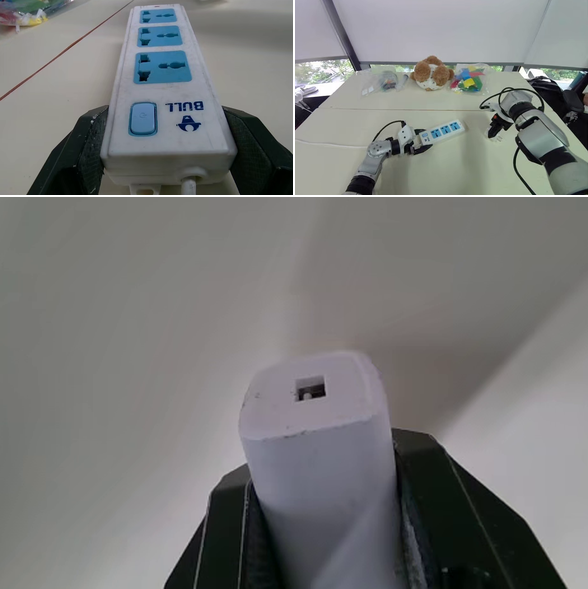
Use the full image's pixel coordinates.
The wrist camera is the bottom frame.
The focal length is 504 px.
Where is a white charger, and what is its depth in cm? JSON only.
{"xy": [328, 513], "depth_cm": 7.3}
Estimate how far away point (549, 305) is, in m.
0.10
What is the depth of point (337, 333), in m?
0.11
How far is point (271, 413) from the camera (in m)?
0.07
